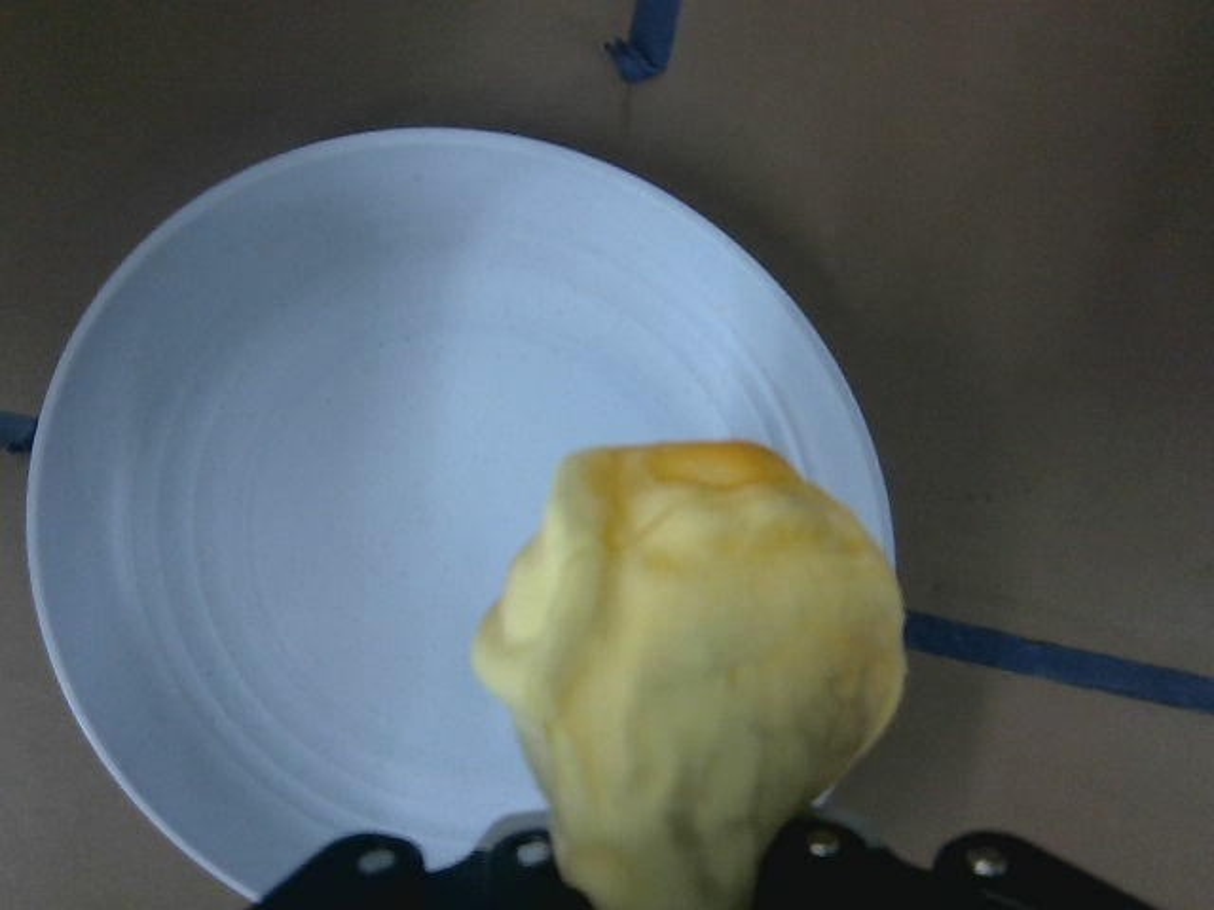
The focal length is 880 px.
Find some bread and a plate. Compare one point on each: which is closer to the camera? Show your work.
Bread: at (700, 662), depth ~ 12.1 cm
Plate: at (283, 531), depth ~ 23.0 cm
Compare the depths: 12.1 < 23.0
Closer to the camera: bread
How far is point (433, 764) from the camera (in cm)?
24.0
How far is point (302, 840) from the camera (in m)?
0.233
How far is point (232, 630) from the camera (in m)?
0.235
